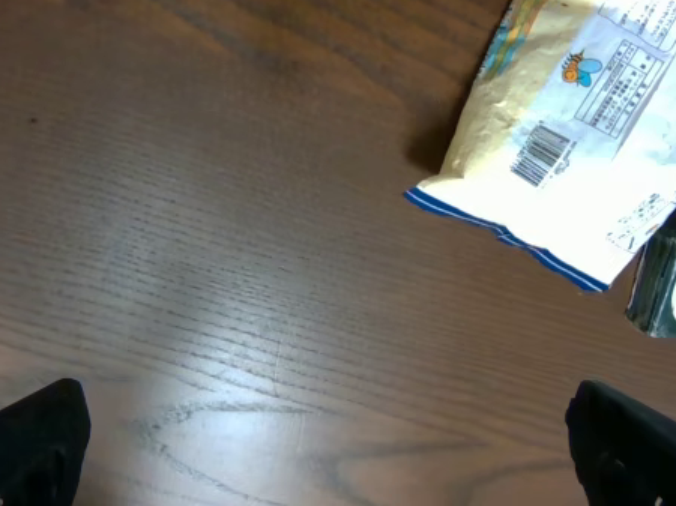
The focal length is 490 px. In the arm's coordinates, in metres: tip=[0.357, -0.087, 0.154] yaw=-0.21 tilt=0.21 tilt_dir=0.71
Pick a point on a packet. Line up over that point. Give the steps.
Packet: at (642, 53)
Going straight down, the gripper lands at: (281, 211)
Gap right in the picture ≈ 0.151 m
Gap up in the picture ≈ 0.078 m
Picture right, in the arm's axes = (cos(yaw), sin(yaw)) = (cos(-0.21), sin(-0.21)) = (0.978, -0.208)
Picture up, in the arm's axes = (-sin(yaw), cos(yaw)) = (0.208, 0.978)
Move = gap right × picture right + gap up × picture up = 0.151 × (0.978, -0.208) + 0.078 × (0.208, 0.978) = (0.164, 0.045) m
Target = tip + move = (0.357, -0.087) + (0.164, 0.045) = (0.521, -0.042) m
Distance to move = √(0.164² + 0.045²) = 0.170 m
Lined up to begin with (within 0.02 m)? 0.170 ≥ 0.02, so no
